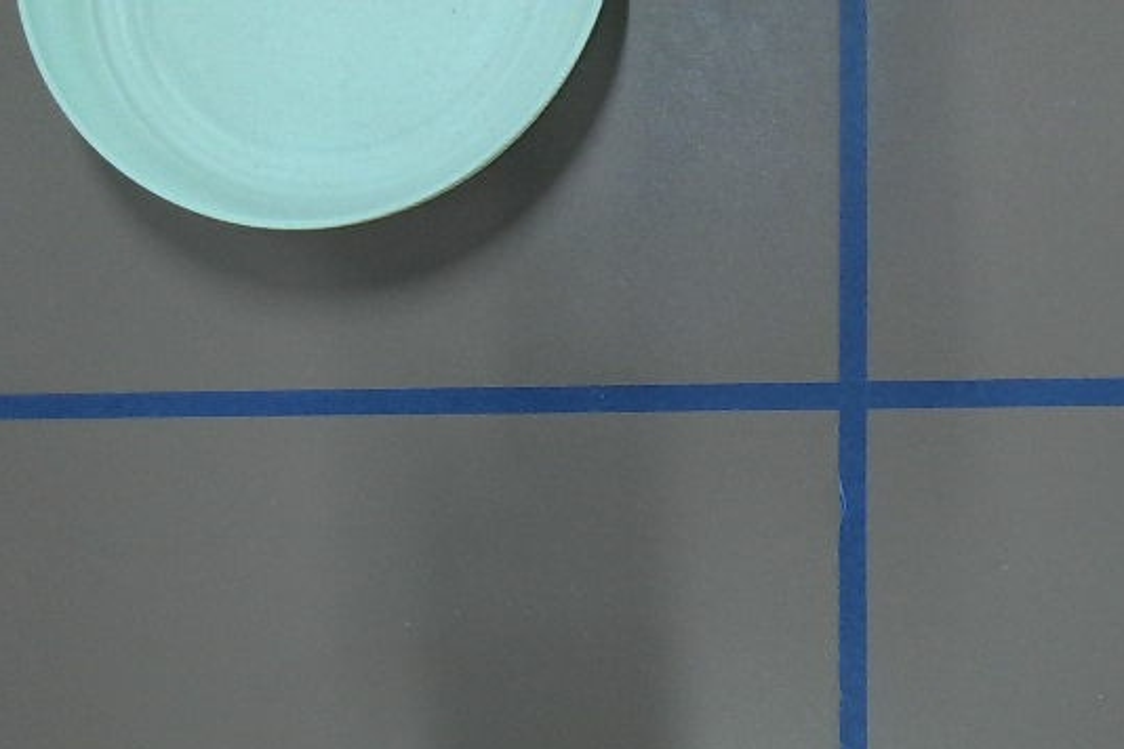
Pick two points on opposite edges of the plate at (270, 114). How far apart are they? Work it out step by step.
True size ≈ 17.4 cm
Edge pixels: (66, 114), (537, 114)
Size in pixels = 537 - 66 = 471 px
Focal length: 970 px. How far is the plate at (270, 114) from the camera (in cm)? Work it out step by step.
Distance from the camera = focal length × true size / size in pixels = 970 × 17.4 / 471 = 35.8 cm
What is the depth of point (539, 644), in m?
0.369
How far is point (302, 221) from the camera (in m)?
0.348
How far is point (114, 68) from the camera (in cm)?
36.9
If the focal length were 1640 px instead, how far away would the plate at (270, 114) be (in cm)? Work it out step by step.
Distance from the camera = focal length × true size / size in pixels = 1640 × 17.4 / 471 = 60.6 cm
